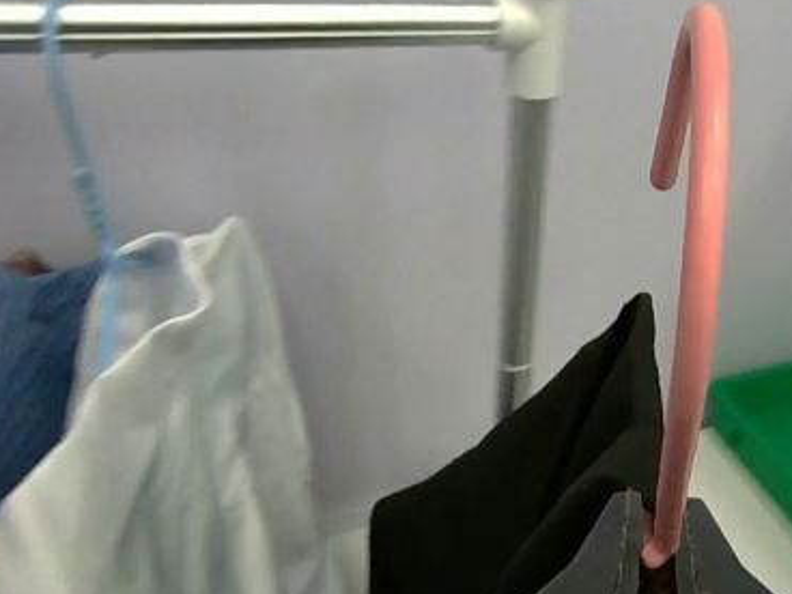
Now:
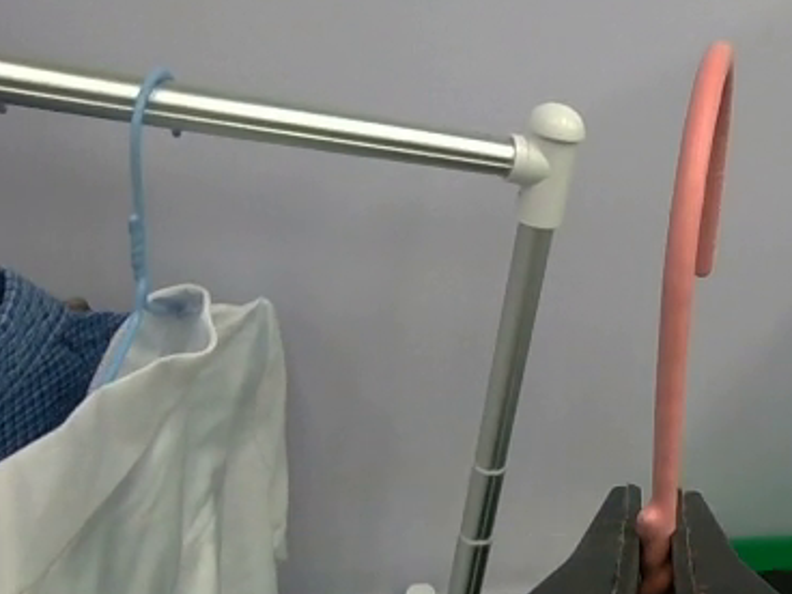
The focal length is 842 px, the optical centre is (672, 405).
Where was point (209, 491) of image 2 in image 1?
[238, 444]
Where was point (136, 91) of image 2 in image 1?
[39, 12]
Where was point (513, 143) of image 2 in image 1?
[495, 2]
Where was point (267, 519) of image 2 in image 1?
[292, 447]
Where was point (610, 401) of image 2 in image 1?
[615, 258]
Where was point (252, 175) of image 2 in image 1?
[184, 71]
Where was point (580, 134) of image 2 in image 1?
out of view
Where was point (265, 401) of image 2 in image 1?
[260, 325]
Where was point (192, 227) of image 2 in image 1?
[130, 142]
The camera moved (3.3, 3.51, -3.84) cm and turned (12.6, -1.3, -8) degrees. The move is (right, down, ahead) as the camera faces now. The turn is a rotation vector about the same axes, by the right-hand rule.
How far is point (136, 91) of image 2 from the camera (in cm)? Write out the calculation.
In image 1: (39, 12)
Lens distortion: too large to triangulate
Depth by eye ≈ 34.3 cm
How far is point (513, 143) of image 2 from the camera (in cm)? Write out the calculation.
In image 1: (495, 2)
Lens distortion: small
With the camera's turn undone = (495, 2) rotated by (-12.6, 1.3, 8) degrees = (568, 194)
Shift in x = 568 − 513 = 55 px
Pixels from centre = 568 − 672 = -104 px
Depth = (focal length × move right − pixels from centre × move ahead) ÷ shift = (842 × 3.3 − (-104) × (-3.84)) ÷ 55 = (2778.6 − 399.36) ÷ 55 = 2379.24 ÷ 55 = 43.3 cm
